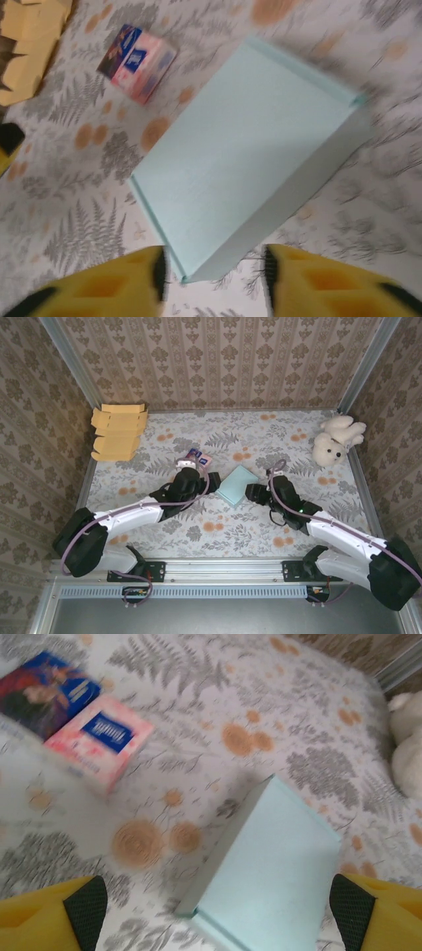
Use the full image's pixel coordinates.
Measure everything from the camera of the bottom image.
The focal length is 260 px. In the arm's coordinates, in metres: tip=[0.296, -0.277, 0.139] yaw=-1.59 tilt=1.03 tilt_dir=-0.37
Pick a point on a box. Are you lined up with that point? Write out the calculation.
Box: at (277, 865)
Going straight down, the gripper lands at: (135, 908)
Gap right in the picture ≈ 0.101 m
Gap up in the picture ≈ 0.032 m
Picture right, in the arm's axes = (cos(yaw), sin(yaw)) = (cos(-1.59), sin(-1.59)) = (-0.019, -1.000)
Picture up, in the arm's axes = (-sin(yaw), cos(yaw)) = (1.000, -0.019)
Move = gap right × picture right + gap up × picture up = 0.101 × (-0.019, -1.000) + 0.032 × (1.000, -0.019) = (0.030, -0.102) m
New position = tip + move = (0.296, -0.277) + (0.030, -0.102) = (0.326, -0.379) m
Distance to move = √(0.030² + (-0.102)²) = 0.106 m
Lined up (within 0.02 m)? 0.106 ≥ 0.02, so no
